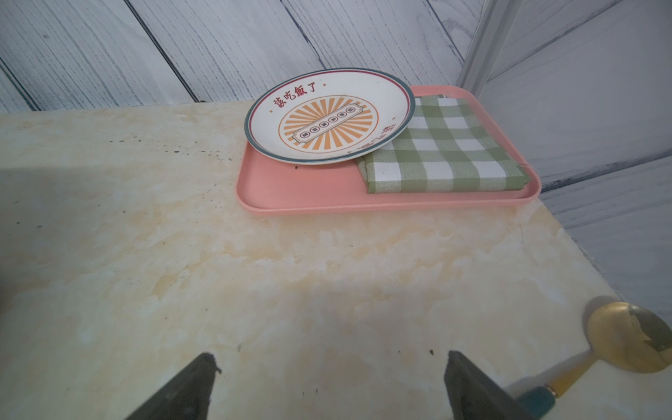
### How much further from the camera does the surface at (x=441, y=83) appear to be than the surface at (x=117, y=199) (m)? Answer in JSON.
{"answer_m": 0.135}

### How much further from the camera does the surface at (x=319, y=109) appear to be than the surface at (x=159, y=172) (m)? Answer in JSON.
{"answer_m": 0.043}

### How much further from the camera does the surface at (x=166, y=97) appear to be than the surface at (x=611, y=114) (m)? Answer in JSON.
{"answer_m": 0.138}

